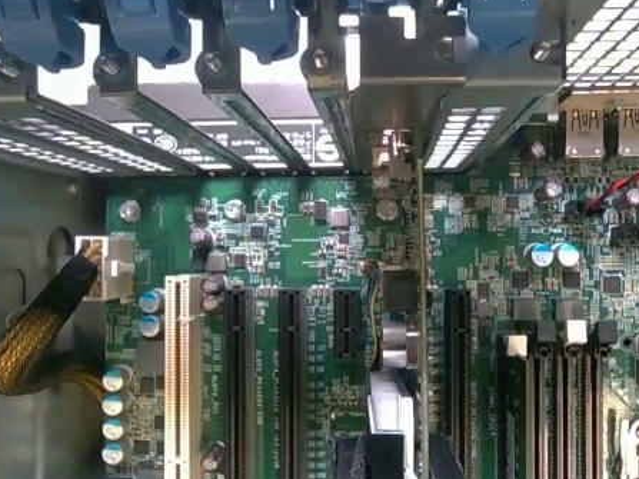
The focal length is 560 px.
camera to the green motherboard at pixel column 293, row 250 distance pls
8.5 inches

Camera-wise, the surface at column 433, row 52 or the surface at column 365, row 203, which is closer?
the surface at column 433, row 52

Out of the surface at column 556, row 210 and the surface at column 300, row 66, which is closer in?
the surface at column 300, row 66

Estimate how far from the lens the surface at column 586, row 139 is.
7.5 inches

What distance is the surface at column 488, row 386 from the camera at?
8.1 inches

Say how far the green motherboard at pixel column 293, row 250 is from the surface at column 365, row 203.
1.3 inches

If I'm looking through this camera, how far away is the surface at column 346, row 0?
4.0 inches

